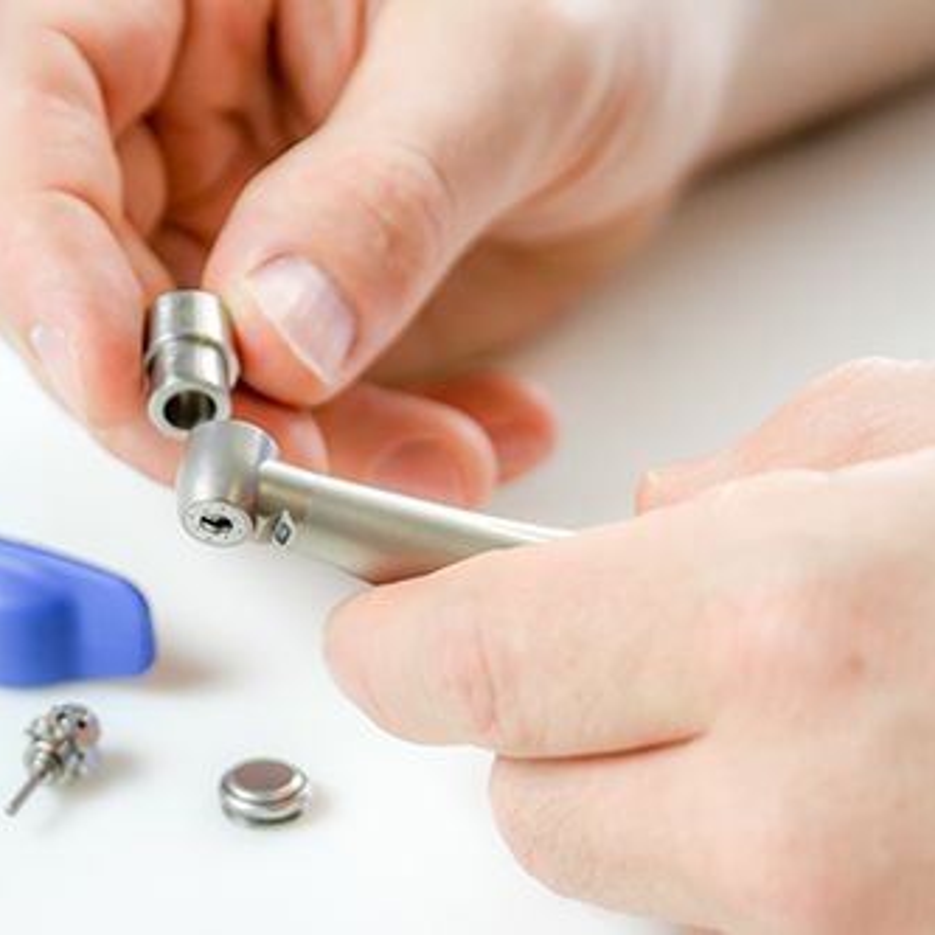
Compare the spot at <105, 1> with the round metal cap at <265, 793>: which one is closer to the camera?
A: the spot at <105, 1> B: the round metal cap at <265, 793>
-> B
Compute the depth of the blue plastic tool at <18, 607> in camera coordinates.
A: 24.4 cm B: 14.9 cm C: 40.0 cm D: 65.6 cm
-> C
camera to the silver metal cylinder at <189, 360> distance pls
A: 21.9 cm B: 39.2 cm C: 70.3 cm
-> B
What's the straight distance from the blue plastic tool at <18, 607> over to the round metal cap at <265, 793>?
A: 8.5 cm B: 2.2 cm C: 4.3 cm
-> C
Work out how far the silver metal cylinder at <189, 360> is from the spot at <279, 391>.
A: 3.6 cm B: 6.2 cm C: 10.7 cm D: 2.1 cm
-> D
